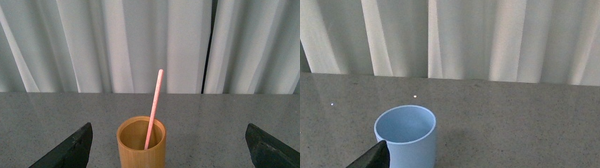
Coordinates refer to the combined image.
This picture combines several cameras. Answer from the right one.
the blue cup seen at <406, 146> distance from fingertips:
0.261 m
